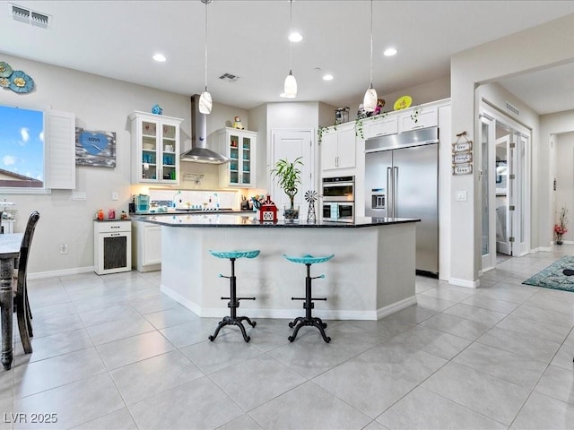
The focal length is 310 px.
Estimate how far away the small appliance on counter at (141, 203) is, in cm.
510.2
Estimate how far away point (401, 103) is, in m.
4.92
